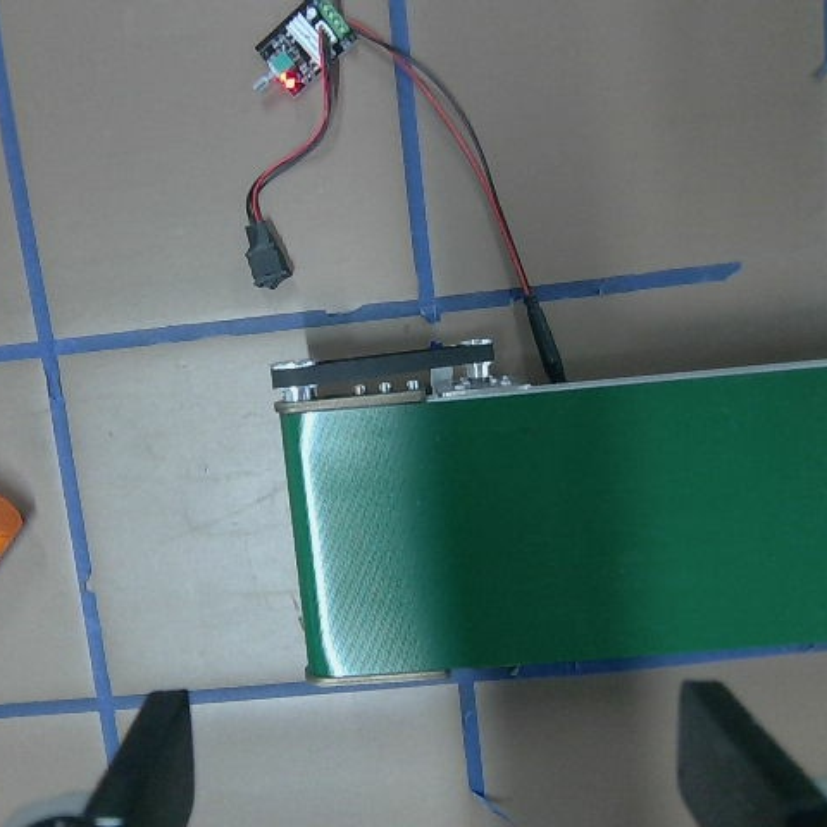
After a 16 centimeters push forward along its pointing axis, is the end effector still shy of the circuit board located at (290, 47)?
Answer: yep
Is the circuit board on the left or right of the gripper as seen in the photo? Use a full sentence.
Answer: In this image, the circuit board sits on the gripper's left.
